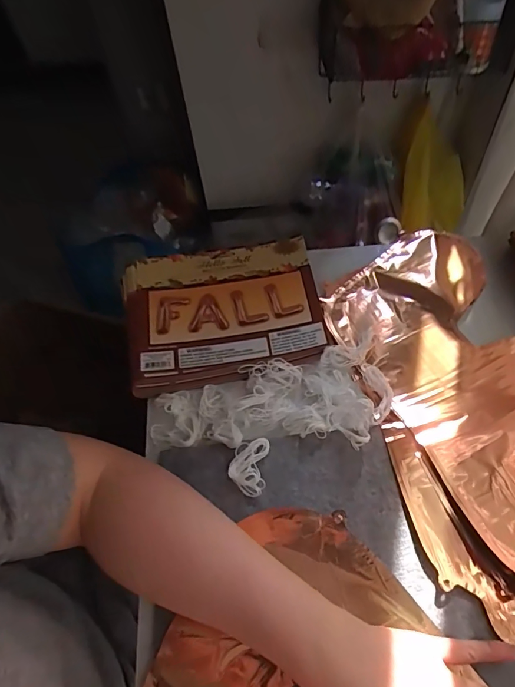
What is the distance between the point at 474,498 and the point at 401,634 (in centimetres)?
13.5

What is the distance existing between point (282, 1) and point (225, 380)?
29.88 inches

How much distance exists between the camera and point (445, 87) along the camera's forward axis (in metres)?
0.900

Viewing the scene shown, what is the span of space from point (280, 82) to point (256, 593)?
104.8 cm

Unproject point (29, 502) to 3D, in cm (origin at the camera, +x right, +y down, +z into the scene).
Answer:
(-15.0, 10.9, 28.4)

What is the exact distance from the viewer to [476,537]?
0.313 m

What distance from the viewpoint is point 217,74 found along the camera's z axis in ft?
3.764

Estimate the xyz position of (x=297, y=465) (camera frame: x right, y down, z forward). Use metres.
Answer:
(0.037, 0.115, 0.371)

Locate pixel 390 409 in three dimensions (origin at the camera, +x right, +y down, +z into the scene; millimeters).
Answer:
(132, 68, 399)

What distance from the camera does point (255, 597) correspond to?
0.248 metres

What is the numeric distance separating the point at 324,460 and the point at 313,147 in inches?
36.48

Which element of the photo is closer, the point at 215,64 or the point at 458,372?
the point at 458,372

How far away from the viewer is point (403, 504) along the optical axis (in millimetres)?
340

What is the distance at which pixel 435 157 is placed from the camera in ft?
3.038

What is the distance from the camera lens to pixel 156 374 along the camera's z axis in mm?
439

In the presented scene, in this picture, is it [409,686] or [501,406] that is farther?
[501,406]

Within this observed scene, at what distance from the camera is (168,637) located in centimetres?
29.5

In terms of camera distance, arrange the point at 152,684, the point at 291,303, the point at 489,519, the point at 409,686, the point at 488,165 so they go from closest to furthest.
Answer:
the point at 409,686, the point at 152,684, the point at 489,519, the point at 291,303, the point at 488,165

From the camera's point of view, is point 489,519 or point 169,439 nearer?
point 489,519

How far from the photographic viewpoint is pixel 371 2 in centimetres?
75.8

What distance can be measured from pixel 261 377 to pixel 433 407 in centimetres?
17.6

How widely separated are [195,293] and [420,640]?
15.77 inches

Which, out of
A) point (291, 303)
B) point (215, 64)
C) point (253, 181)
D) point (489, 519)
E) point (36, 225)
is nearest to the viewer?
point (489, 519)
